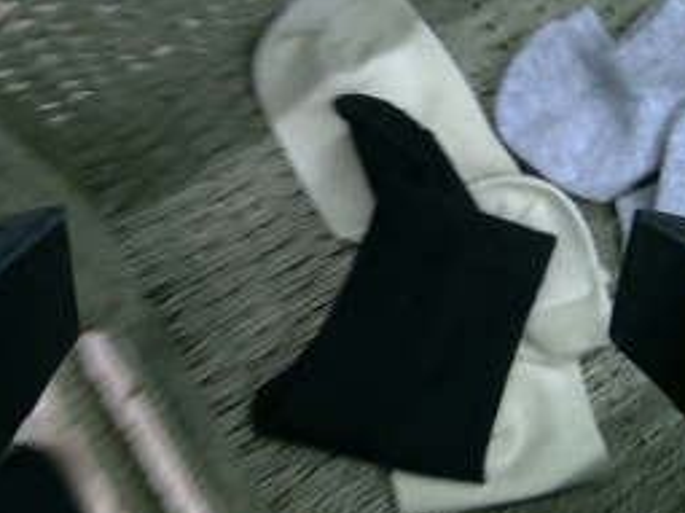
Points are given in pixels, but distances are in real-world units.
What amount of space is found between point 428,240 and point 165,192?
11.0cm

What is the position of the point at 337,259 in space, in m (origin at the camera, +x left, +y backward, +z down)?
(0.003, -0.239, 0.001)

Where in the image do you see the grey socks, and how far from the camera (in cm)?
(662,111), 22.5 cm

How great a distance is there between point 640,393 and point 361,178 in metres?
0.14

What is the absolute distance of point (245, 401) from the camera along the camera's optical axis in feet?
0.76

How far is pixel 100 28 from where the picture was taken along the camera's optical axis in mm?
183

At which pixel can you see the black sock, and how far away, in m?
(420, 299), 0.203 m

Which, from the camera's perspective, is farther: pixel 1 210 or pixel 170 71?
pixel 170 71

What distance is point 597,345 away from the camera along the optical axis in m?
0.22

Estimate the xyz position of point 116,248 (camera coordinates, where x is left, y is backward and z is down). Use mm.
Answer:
(87, -219, -3)

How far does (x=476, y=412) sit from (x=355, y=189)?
9.5cm

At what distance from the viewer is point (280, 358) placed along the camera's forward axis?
232 mm

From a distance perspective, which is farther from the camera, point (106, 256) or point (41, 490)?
point (41, 490)

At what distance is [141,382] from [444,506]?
131 millimetres

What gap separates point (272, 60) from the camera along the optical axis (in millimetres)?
233

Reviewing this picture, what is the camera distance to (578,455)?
223 millimetres

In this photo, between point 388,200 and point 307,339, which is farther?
point 307,339

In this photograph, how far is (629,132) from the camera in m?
0.23

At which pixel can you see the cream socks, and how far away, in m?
[366,41], 0.238 m

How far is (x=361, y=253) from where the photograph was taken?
200 millimetres
